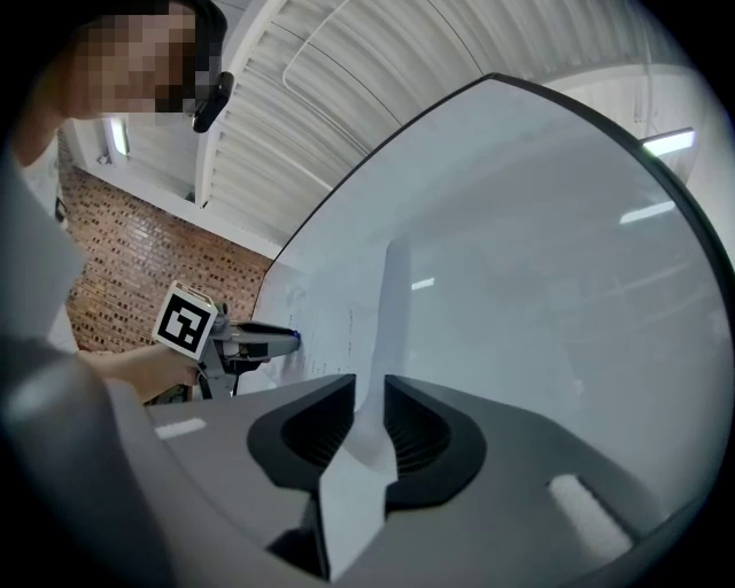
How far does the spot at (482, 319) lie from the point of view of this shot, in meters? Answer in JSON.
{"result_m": 0.094}

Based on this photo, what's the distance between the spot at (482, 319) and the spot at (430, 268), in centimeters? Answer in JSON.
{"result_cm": 5.9}

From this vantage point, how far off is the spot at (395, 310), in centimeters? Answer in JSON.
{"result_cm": 14.7}

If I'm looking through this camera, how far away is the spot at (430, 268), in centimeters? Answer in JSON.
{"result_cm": 13.6}

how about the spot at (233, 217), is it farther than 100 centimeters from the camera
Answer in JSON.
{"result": true}

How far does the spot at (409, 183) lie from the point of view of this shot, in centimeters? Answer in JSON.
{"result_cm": 19.4}

